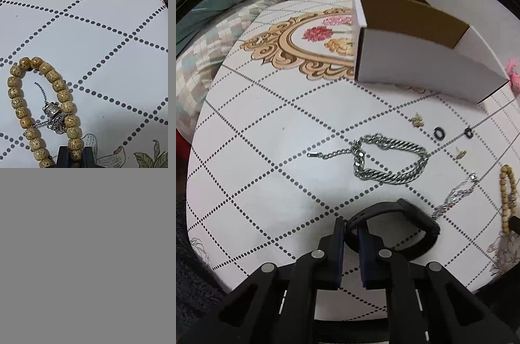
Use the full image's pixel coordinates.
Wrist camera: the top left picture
- the spot at pixel (58, 72) distance from viewpoint: 14 centimetres
- estimated depth of the small silver charm located at (54, 114): 13 centimetres
- the spot at pixel (62, 117) distance from viewpoint: 13 centimetres
- the spot at pixel (9, 127) z-depth: 13 centimetres
- estimated depth of the spot at pixel (20, 65): 13 centimetres
